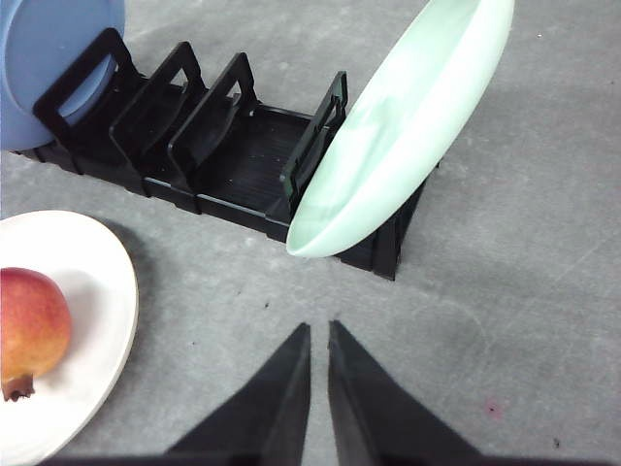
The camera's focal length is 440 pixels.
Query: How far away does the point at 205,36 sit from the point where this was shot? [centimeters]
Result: About 48.8 cm.
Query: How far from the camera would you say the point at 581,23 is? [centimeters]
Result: About 41.6 cm.
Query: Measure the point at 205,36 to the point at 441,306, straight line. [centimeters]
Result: About 38.9 cm.
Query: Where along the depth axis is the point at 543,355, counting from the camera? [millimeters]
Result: About 273 mm.
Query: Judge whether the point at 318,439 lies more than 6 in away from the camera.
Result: Yes.
